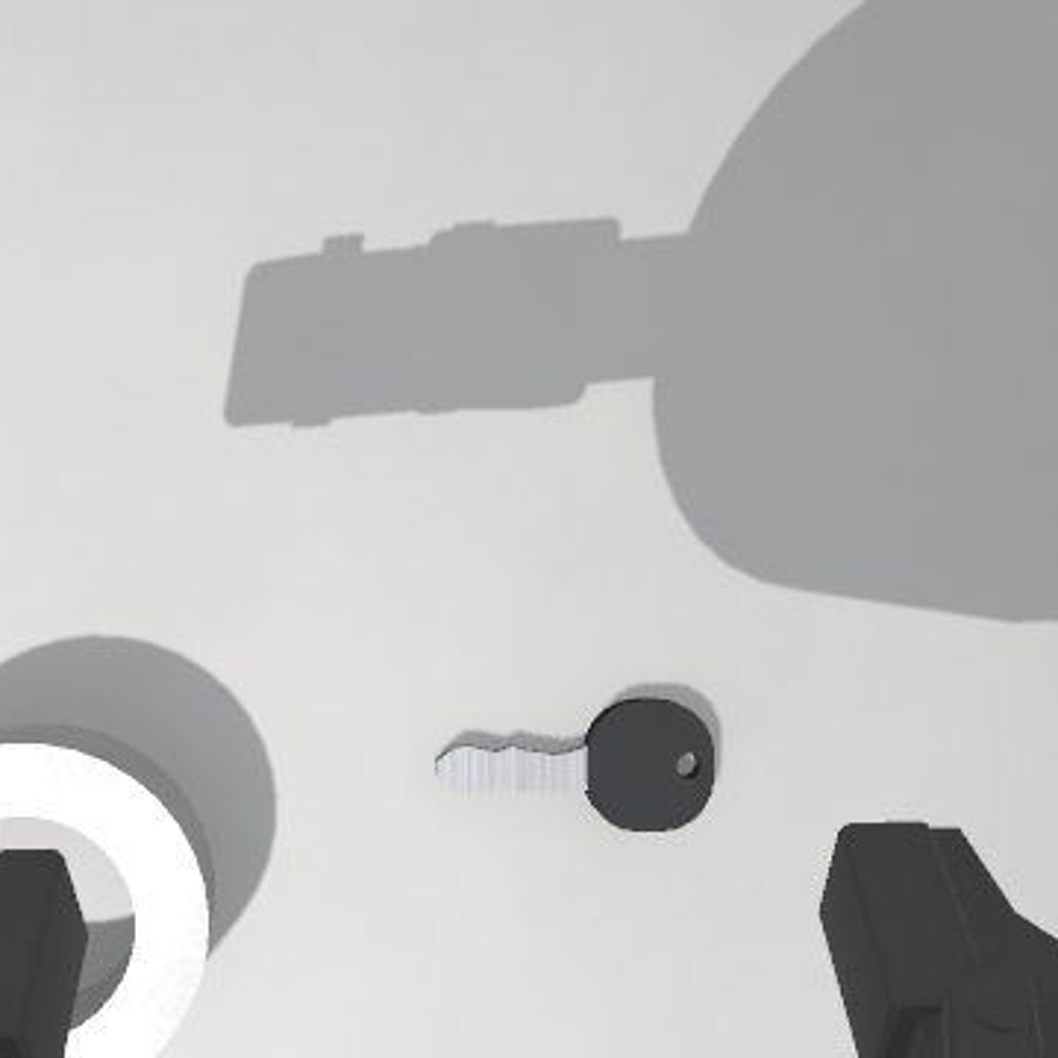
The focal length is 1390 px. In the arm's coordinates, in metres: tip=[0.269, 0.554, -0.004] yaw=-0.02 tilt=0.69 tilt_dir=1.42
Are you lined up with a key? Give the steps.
Key: at (606, 765)
Where the gripper would land if it went straight down: (385, 738)
Error right in the image: about 0.034 m
Error up in the image: about -0.005 m
Image right, in the arm's axes = (cos(yaw), sin(yaw)) = (cos(-0.02), sin(-0.02)) = (1.000, -0.020)
Image up, in the arm's axes = (-sin(yaw), cos(yaw)) = (0.020, 1.000)
Move = error right * image right + error up * image up = 0.034 * (1.000, -0.020) + (-0.005) * (0.020, 1.000) = (0.034, -0.006) m
Target = tip + move = (0.269, 0.554) + (0.034, -0.006) = (0.303, 0.548) m
Distance to move = sqrt(0.034^2 + (-0.006)^2) = 0.035 m
Lined up (within 0.02 m)? 0.035 >= 0.02, so no
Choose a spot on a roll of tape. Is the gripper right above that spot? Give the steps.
Roll of tape: at (83, 797)
Where the gripper would land if it went straight down: (385, 738)
Error right in the image: about -0.044 m
Error up in the image: about -0.004 m
Image right, in the arm's axes = (cos(yaw), sin(yaw)) = (cos(-0.02), sin(-0.02)) = (1.000, -0.020)
Image up, in the arm's axes = (-sin(yaw), cos(yaw)) = (0.020, 1.000)
Move = error right * image right + error up * image up = -0.044 * (1.000, -0.020) + (-0.004) * (0.020, 1.000) = (-0.044, -0.003) m
Target = tip + move = (0.269, 0.554) + (-0.044, -0.003) = (0.225, 0.551) m
Distance to move = sqrt((-0.044)^2 + (-0.003)^2) = 0.044 m
Lined up (within 0.02 m)? 0.044 >= 0.02, so no
